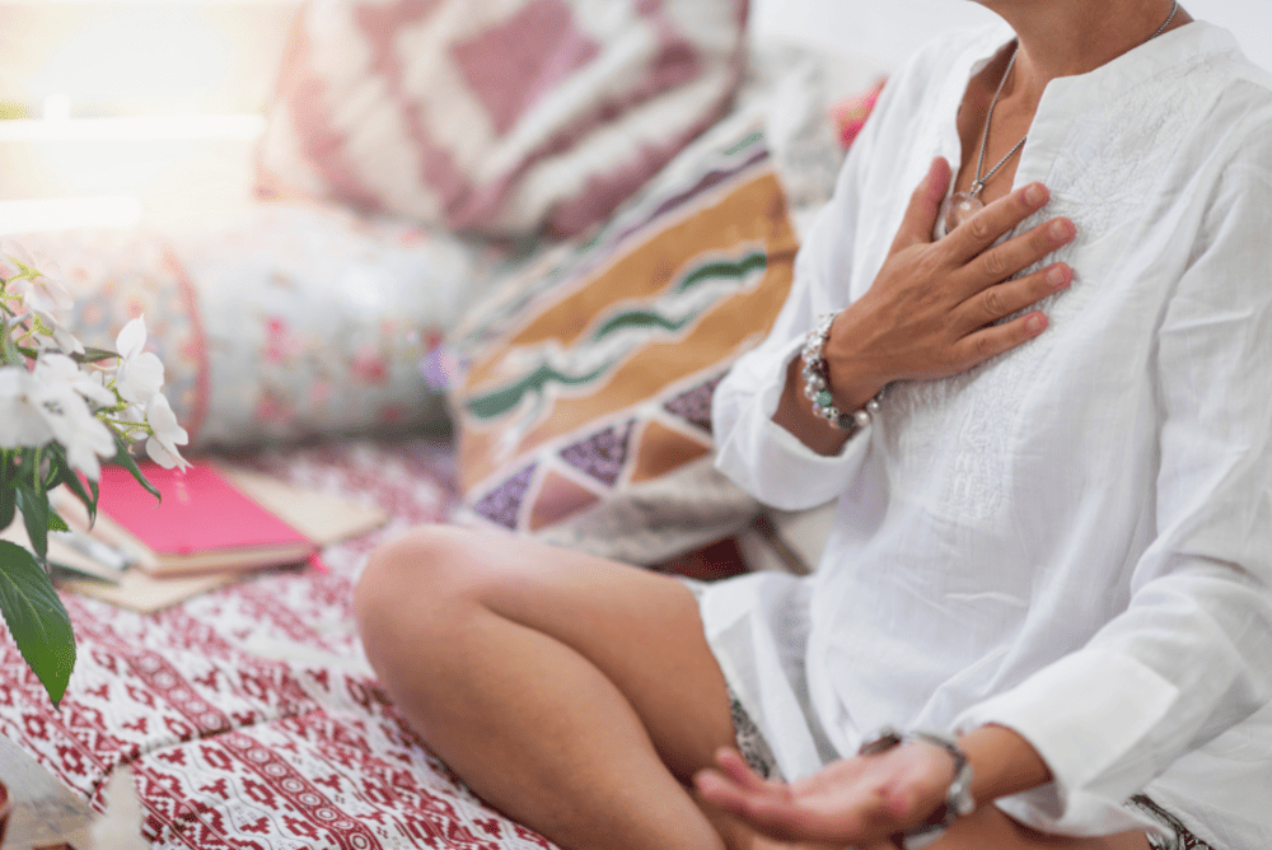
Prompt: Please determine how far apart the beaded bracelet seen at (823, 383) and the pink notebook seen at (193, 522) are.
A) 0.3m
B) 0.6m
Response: B

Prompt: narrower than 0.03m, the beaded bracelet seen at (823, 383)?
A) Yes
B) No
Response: B

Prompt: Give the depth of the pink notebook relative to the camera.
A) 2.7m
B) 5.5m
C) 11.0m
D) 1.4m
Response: D

